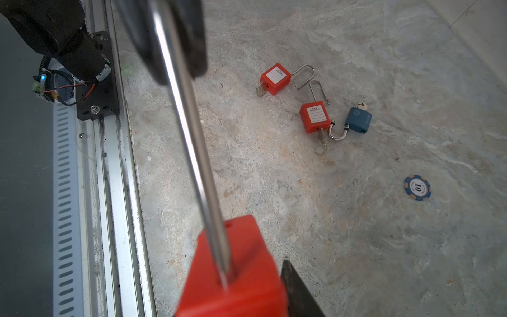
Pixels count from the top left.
1. How far do I shift left or right to line up with the blue padlock at pixel 358,119? No need to be exact. Spell it out.
Right two hundred four millimetres.
2. in gripper frame, up/down to the blue padlock at pixel 358,119? No need to be exact. Spell it out.
Up twenty-two millimetres.
3. Along the tool's pointing axis, how far past the tip is the blue padlock at pixel 358,119? No need to be exact. Spell it out.
Two hundred fifty-four millimetres.
